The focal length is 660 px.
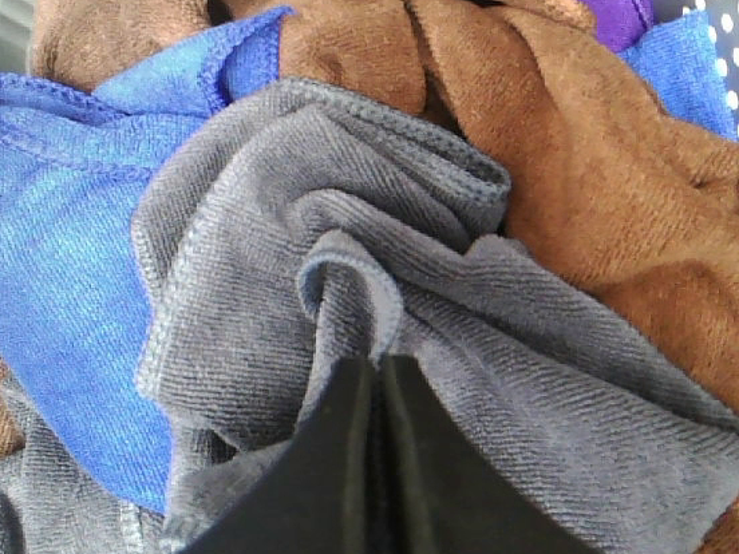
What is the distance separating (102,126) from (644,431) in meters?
0.162

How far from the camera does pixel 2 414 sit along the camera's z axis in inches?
8.74

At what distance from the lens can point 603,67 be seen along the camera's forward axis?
0.164m

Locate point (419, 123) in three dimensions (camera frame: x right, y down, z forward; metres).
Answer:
(0.014, -0.043, 0.183)

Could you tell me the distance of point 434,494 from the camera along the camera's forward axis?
77mm

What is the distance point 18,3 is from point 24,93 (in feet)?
0.212

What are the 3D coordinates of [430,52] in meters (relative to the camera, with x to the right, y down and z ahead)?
(0.017, -0.064, 0.186)

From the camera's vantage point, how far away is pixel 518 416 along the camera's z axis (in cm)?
16.0

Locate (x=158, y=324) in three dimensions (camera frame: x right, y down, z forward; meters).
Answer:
(-0.051, 0.011, 0.162)

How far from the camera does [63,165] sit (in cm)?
18.6

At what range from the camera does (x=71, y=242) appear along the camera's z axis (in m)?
0.191

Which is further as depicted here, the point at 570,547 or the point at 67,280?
the point at 67,280

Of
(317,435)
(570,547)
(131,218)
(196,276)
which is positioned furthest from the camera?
(131,218)

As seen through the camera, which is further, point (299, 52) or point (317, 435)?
point (299, 52)

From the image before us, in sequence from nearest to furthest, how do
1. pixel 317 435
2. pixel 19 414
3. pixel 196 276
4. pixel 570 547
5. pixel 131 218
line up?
pixel 570 547
pixel 317 435
pixel 196 276
pixel 131 218
pixel 19 414

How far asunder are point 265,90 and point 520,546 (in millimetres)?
141

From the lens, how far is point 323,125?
165 millimetres

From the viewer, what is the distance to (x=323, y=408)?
98 millimetres

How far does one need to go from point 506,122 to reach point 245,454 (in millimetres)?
107

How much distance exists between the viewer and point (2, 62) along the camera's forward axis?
241mm

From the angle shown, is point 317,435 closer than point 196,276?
Yes

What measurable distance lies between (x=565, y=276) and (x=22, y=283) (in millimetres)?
150

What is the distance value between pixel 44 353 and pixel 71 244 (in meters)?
0.033
